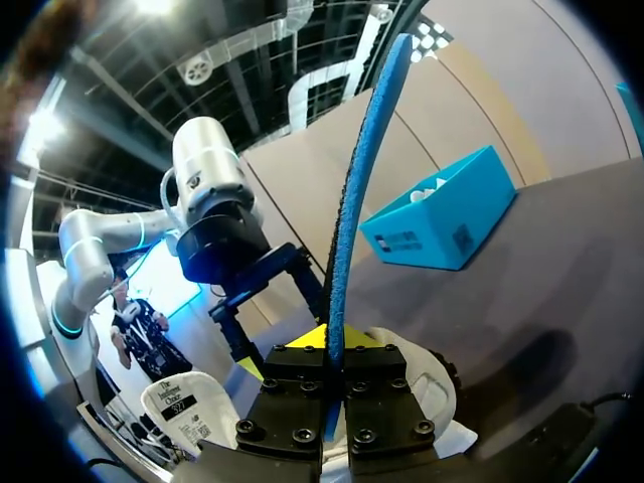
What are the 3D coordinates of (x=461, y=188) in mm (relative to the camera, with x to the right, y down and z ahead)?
(228, -107, 329)

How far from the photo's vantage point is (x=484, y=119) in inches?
55.54

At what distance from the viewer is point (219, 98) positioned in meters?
3.584

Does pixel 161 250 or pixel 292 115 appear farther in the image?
pixel 292 115

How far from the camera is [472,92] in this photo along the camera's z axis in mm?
1332

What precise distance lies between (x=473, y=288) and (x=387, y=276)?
29.0 cm

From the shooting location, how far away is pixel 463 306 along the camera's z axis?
0.800 ft

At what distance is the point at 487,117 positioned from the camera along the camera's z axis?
1390 millimetres

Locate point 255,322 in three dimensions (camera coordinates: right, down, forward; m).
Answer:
(-0.767, 0.708, 1.809)

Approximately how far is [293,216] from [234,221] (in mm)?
1477

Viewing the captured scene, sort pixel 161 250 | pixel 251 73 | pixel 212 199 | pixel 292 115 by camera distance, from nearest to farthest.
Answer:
pixel 212 199, pixel 161 250, pixel 251 73, pixel 292 115

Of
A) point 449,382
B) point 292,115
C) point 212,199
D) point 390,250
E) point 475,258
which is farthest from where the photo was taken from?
point 292,115

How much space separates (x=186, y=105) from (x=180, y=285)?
4.421 meters

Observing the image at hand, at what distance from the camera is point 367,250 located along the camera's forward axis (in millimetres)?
1765

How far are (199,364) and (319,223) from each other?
1770mm

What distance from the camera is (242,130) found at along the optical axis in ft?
16.558

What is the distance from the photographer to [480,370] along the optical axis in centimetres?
14.1

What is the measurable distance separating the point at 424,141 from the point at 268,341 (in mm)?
1972

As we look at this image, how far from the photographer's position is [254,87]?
12.767 ft

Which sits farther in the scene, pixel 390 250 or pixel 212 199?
pixel 390 250

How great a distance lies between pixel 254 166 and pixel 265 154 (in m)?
0.147

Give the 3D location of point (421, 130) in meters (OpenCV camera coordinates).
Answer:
(0.793, -1.097, 1.653)

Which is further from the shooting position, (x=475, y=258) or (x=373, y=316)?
(x=373, y=316)
